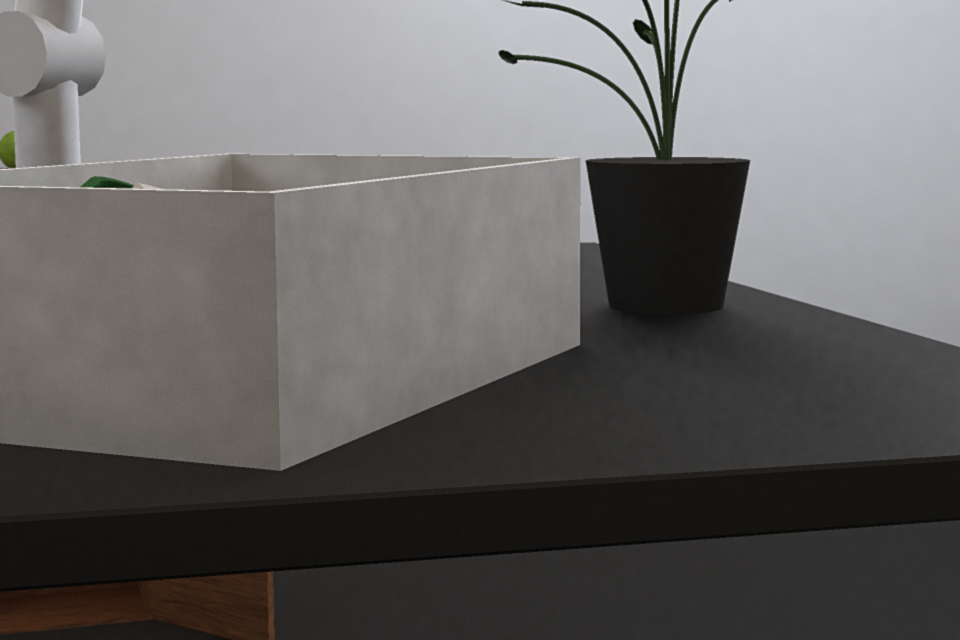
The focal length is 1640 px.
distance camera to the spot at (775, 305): 124.1 centimetres
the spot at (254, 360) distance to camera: 70.7 centimetres
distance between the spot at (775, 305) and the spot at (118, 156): 296.2 centimetres
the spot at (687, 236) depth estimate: 117.8 centimetres
